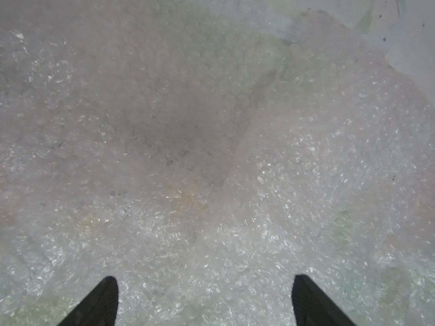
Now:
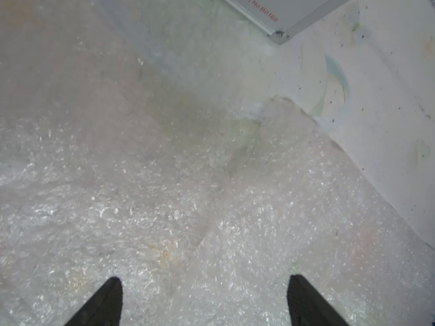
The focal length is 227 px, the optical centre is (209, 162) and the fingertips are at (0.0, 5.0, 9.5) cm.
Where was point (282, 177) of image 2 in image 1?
[323, 99]
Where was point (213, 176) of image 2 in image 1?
[236, 104]
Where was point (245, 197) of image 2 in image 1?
[278, 126]
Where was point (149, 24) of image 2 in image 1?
out of view
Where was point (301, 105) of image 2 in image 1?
[342, 21]
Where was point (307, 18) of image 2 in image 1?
out of view
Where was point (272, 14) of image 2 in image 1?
out of view
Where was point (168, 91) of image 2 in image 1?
[176, 3]
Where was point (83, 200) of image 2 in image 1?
[87, 130]
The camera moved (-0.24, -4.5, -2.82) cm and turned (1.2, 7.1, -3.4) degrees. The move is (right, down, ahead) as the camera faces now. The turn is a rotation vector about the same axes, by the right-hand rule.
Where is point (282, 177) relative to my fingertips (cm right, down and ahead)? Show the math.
In image 1: (323, 99)
Lens distortion: small, but non-square pixels can throw off triangulation
Estimated depth ≈ 21.3 cm
Right of the camera ≈ 6.8 cm
Down from the camera ≈ 1.2 cm
Offset = (right, down, depth) - fingertips = (6.8, 1.2, 21.3) - (0.0, 5.0, 9.5) = (6.8, -3.8, 11.8) cm
Would closing now pinch that exact spot? no
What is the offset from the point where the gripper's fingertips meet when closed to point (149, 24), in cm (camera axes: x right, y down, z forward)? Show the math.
In image 1: out of view, so can't triangulate
Estimated depth ≈ 16.8 cm
Right of the camera ≈ -4.4 cm
Down from the camera ≈ -9.6 cm
Offset = (right, down, depth) - fingertips = (-4.4, -9.6, 16.8) - (0.0, 5.0, 9.5) = (-4.4, -14.6, 7.3) cm
Would closing now pinch that exact spot? no
